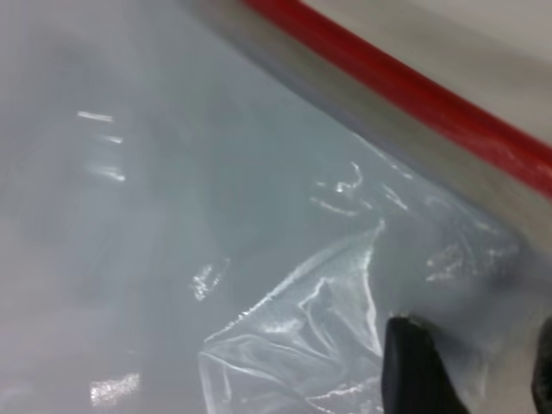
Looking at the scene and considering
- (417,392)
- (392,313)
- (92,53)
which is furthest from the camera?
(92,53)

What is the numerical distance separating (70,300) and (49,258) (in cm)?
1.9

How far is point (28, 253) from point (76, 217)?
0.024m

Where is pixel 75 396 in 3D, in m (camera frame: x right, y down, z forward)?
(-0.072, 0.069, 0.196)

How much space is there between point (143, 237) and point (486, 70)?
0.130 metres

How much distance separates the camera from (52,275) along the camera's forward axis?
0.205 meters

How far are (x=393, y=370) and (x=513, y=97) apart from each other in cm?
9.7

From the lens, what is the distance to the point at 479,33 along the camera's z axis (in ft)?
0.545

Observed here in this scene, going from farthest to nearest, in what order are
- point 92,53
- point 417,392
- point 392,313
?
point 92,53, point 392,313, point 417,392

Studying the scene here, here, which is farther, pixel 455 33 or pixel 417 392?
pixel 455 33

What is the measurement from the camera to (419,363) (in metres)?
0.101

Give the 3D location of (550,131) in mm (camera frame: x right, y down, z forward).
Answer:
(82, -24, 156)

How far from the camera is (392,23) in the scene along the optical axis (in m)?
0.176

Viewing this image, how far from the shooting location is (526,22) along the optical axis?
0.533 ft

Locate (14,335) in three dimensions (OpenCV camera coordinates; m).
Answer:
(-0.100, 0.048, 0.206)

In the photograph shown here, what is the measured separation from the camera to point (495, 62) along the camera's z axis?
6.44 inches

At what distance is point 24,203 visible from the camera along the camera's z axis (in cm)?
21.0

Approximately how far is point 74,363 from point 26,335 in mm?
24

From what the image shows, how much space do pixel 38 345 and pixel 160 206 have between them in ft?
0.237

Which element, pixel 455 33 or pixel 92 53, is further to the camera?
pixel 92 53

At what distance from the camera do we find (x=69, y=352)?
0.198 m

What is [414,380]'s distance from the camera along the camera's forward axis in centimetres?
9.6
